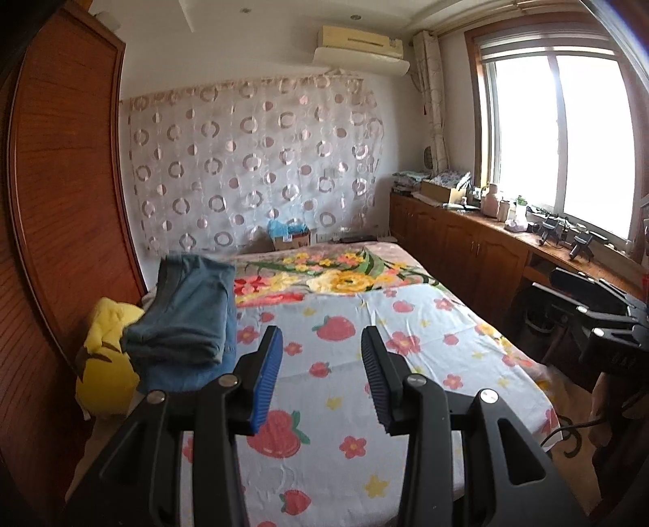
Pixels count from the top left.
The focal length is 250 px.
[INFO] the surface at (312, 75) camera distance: 166.1 centimetres
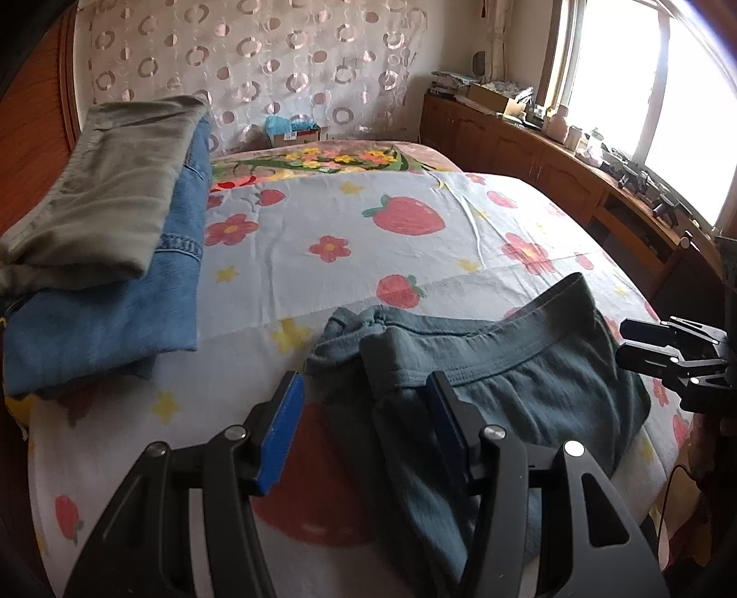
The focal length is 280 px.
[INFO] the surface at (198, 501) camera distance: 9.8 centimetres
